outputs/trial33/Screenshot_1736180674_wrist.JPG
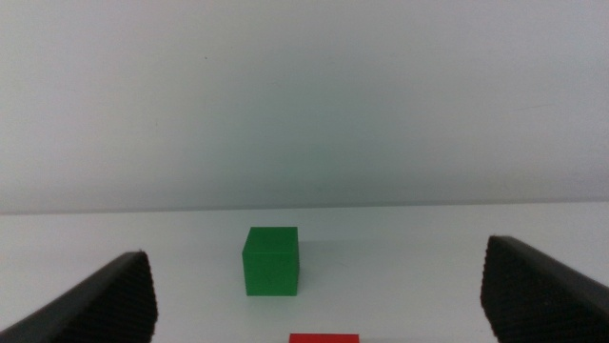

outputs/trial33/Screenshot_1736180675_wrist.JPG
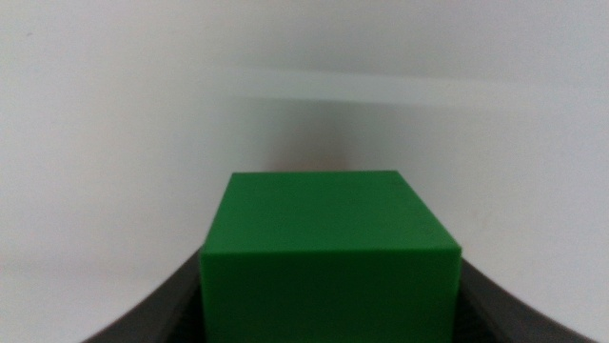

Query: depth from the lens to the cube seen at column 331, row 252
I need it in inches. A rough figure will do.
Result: 4
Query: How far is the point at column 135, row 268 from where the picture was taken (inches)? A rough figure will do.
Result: 9
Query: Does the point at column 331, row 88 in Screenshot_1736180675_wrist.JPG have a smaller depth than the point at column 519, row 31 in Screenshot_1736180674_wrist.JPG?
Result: yes
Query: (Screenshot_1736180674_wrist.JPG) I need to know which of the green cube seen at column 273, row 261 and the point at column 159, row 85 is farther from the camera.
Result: point at column 159, row 85
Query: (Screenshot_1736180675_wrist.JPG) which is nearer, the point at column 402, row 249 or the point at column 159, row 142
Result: point at column 402, row 249
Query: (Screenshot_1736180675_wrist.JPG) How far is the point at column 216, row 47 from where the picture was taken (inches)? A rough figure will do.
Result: 9
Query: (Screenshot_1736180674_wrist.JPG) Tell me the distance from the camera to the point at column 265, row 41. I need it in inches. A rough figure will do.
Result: 23
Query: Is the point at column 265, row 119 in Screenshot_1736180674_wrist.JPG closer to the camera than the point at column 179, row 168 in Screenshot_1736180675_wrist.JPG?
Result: no
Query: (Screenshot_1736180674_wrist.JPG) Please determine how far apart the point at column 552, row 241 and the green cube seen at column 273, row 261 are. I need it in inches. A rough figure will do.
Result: 13
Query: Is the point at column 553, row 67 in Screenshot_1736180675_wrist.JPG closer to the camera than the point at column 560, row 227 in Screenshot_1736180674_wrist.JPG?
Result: yes
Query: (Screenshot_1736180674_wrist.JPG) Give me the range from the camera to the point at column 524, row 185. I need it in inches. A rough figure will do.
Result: 26
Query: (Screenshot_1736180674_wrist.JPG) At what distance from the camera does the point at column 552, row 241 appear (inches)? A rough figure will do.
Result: 20
